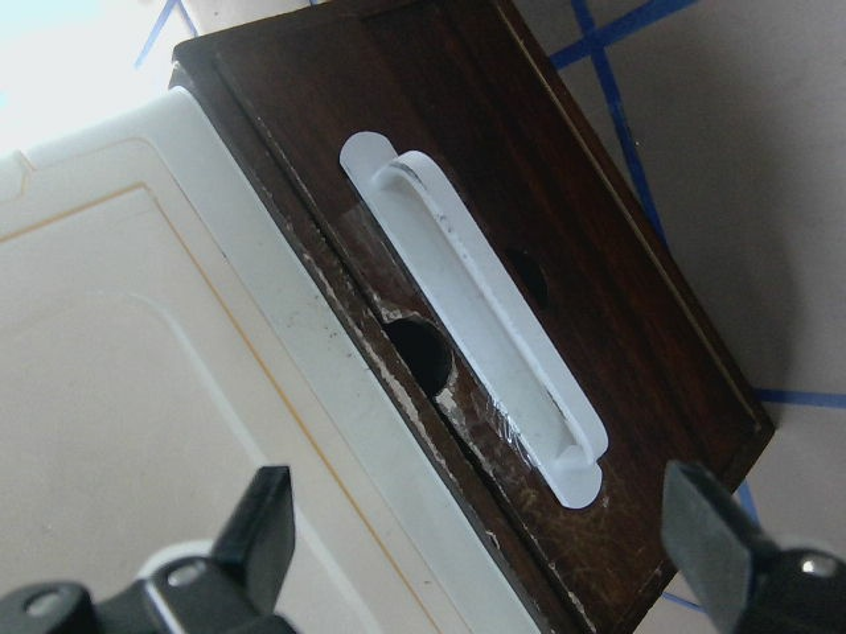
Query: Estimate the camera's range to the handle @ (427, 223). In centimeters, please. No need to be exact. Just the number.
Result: 28
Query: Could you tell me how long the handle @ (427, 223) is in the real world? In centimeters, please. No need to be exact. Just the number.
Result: 20
